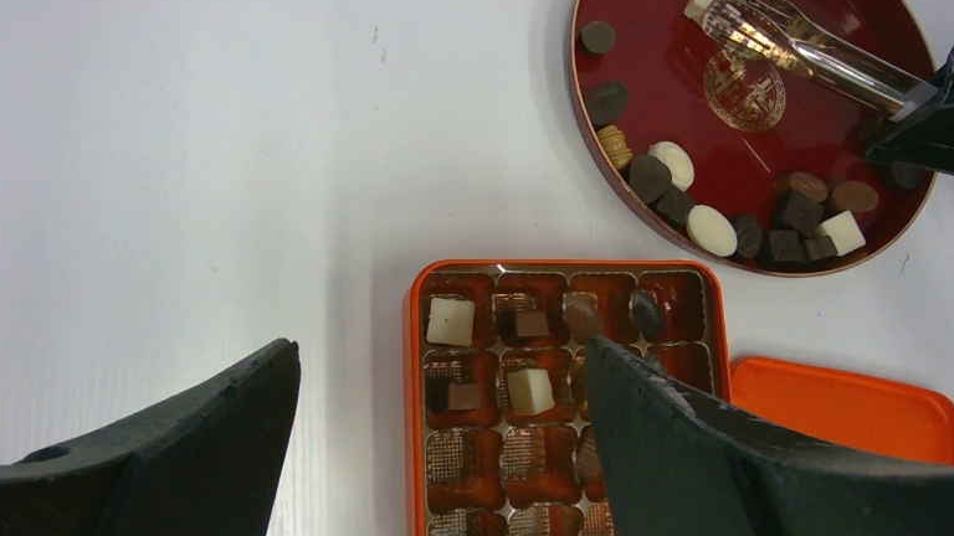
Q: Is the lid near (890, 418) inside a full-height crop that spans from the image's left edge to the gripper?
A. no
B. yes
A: A
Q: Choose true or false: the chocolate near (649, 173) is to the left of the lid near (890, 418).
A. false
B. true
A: B
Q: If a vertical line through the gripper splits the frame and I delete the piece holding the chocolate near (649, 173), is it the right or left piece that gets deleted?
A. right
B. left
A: A
